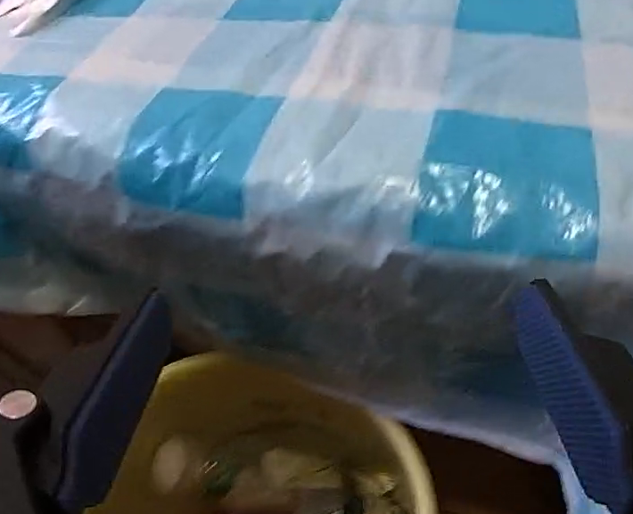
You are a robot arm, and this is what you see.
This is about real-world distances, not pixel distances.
How far apart, point to point, are point (171, 134) and point (135, 142)?
1.5 cm
Looking at this photo, would you say point (203, 417) is nearer to the camera than point (555, 174)? (Y/N)
N
Checking: how far is point (587, 440) from my camera right now?
7.7 cm
How much more remote from the camera is point (553, 346) than point (630, 463)?
3.0 cm
